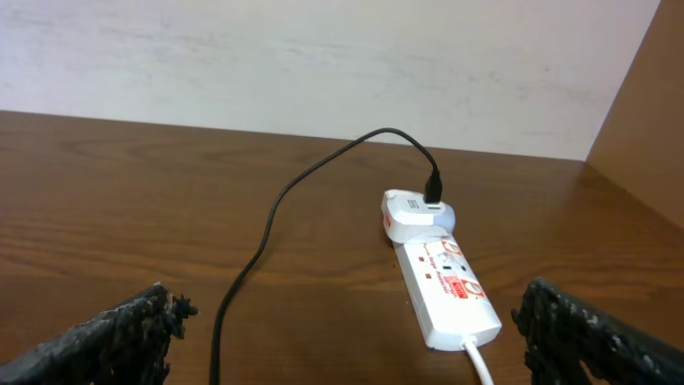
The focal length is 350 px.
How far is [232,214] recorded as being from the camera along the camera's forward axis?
40.0 cm

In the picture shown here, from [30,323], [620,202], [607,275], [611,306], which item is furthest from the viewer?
[620,202]

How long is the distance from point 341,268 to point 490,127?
0.445 m

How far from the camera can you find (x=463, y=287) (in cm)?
30.7

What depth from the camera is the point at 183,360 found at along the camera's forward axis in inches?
9.69

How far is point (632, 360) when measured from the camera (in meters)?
0.061

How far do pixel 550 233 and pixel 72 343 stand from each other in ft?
1.672

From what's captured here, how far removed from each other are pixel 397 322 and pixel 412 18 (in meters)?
0.450

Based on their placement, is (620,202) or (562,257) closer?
(562,257)

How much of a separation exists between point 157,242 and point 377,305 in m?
0.225

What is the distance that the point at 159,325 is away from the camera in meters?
0.086

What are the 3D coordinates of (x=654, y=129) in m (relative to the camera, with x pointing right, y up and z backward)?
(0.508, 0.098, -0.553)

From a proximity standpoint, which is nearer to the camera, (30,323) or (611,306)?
(30,323)

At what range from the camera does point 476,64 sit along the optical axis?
1.886ft

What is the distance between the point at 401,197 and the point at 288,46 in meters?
0.324

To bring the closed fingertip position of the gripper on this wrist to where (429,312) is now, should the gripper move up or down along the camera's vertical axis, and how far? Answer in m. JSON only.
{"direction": "down", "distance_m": 0.065}

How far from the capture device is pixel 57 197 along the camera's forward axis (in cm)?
38.3

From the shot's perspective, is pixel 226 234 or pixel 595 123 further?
pixel 595 123

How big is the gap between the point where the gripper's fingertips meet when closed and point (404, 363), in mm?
204

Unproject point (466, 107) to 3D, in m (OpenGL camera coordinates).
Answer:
(0.226, 0.148, -0.613)

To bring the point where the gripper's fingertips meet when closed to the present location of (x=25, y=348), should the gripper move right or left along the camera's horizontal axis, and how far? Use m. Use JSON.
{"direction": "left", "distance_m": 0.218}

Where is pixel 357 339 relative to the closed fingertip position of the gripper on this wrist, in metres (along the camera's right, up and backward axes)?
(0.015, -0.085, -0.185)

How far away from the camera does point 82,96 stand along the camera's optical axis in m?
0.553

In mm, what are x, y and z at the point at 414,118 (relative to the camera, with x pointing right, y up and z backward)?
(134, 130, -616)

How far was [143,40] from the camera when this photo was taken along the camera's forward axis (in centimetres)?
52.0

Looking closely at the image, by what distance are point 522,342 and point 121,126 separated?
2.041 feet

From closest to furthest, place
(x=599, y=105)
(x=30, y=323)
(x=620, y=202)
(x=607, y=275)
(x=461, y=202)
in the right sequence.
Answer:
(x=30, y=323) < (x=607, y=275) < (x=461, y=202) < (x=620, y=202) < (x=599, y=105)
